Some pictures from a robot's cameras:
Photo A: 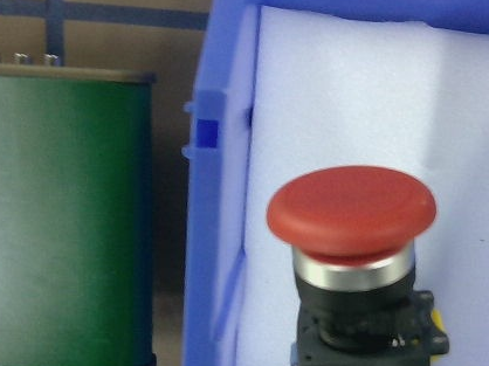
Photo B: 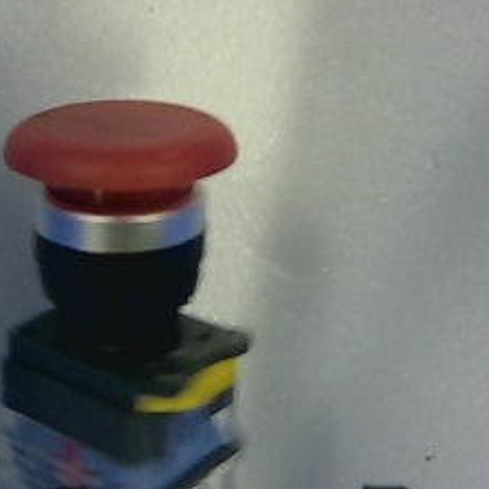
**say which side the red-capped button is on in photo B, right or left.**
Left.

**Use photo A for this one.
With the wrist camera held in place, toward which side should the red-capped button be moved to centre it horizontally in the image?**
Left.

